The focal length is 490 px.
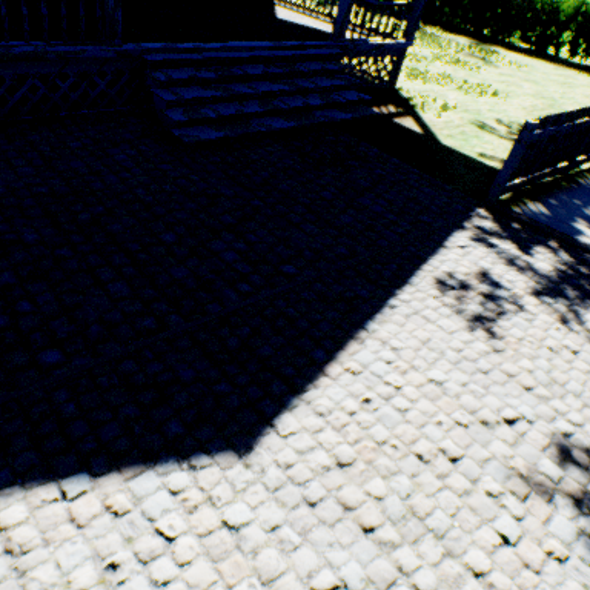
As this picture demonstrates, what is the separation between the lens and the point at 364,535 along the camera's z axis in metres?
3.17

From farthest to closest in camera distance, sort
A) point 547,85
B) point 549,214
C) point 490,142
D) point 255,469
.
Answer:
point 547,85 > point 490,142 > point 549,214 > point 255,469

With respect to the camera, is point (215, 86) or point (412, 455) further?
point (215, 86)

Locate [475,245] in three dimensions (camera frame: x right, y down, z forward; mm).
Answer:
(2195, -662, 6494)

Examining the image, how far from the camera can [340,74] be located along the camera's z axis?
9.75 meters

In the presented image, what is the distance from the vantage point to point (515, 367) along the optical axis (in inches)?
186

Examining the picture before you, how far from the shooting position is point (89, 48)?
20.9 ft

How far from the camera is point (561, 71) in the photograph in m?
18.1

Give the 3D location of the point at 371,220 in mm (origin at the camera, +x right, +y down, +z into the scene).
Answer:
(933, -983, 6439)

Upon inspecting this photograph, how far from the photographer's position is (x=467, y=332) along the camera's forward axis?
4994 mm

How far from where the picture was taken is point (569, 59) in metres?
20.8

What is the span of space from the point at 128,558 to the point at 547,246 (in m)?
6.19

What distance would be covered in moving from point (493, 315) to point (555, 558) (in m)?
2.37

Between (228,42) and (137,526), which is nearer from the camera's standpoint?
(137,526)

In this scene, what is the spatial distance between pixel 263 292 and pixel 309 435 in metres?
1.60

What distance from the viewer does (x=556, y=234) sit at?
707 centimetres

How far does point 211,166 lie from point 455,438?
4573 millimetres

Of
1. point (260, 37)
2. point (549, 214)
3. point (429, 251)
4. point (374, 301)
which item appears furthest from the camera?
point (260, 37)

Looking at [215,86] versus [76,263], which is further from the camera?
[215,86]

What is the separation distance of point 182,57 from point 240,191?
2747 millimetres

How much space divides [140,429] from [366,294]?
8.85 feet

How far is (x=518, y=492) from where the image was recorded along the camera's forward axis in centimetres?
373

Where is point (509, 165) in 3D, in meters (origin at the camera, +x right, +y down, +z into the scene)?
(2.87, -1.82, 7.08)
